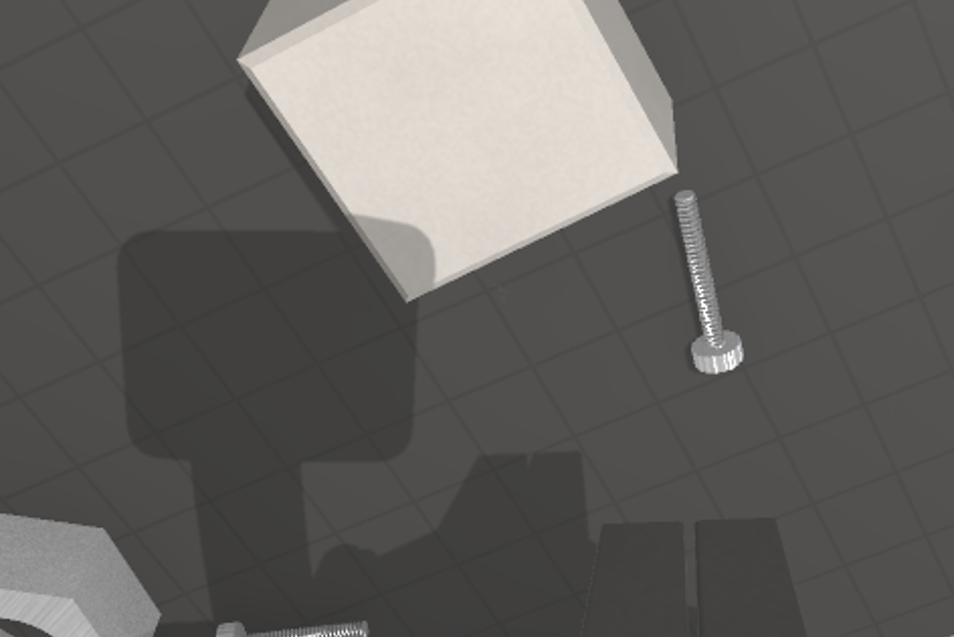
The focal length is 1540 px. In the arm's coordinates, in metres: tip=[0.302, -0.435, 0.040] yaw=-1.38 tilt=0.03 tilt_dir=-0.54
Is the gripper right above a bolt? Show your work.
Bolt: at (714, 338)
Going straight down, the gripper lands at: (663, 170)
Offset right in the picture ≈ 0.006 m
Offset up in the picture ≈ -0.025 m
Picture right, in the arm's axes = (cos(yaw), sin(yaw)) = (cos(-1.38), sin(-1.38)) = (0.190, -0.982)
Picture up, in the arm's axes = (-sin(yaw), cos(yaw)) = (0.982, 0.190)
Move = offset right * picture right + offset up * picture up = 0.006 * (0.190, -0.982) + (-0.025) * (0.982, 0.190) = (-0.023, -0.011) m
New position = tip + move = (0.302, -0.435) + (-0.023, -0.011) = (0.279, -0.446) m
Distance to move = sqrt((-0.023)^2 + (-0.011)^2) = 0.025 m
Lined up (within 0.02 m)? 0.025 >= 0.02, so no
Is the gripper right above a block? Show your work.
Block: at (463, 92)
Going straight down, the gripper lands at: (663, 170)
Offset right in the picture ≈ -0.022 m
Offset up in the picture ≈ 0.023 m
Picture right, in the arm's axes = (cos(yaw), sin(yaw)) = (cos(-1.38), sin(-1.38)) = (0.190, -0.982)
Picture up, in the arm's axes = (-sin(yaw), cos(yaw)) = (0.982, 0.190)
Move = offset right * picture right + offset up * picture up = -0.022 * (0.190, -0.982) + 0.023 * (0.982, 0.190) = (0.018, 0.026) m
New position = tip + move = (0.302, -0.435) + (0.018, 0.026) = (0.320, -0.409) m
Distance to move = sqrt(0.018^2 + 0.026^2) = 0.032 m
Lined up (within 0.02 m)? 0.032 >= 0.02, so no
